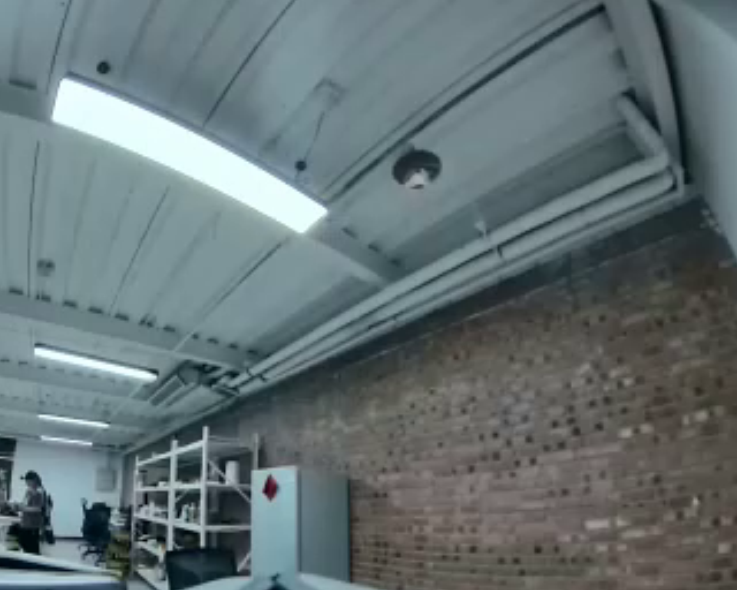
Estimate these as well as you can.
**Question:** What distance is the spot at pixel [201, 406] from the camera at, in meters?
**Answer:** 3.917

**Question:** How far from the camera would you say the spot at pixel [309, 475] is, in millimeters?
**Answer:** 2011

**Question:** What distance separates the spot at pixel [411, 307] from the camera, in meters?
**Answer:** 2.360

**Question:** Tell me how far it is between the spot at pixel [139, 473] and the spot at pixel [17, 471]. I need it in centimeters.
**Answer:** 188.3

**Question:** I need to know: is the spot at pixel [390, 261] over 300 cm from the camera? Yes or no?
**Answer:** no

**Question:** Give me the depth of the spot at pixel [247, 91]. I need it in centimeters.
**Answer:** 142.3

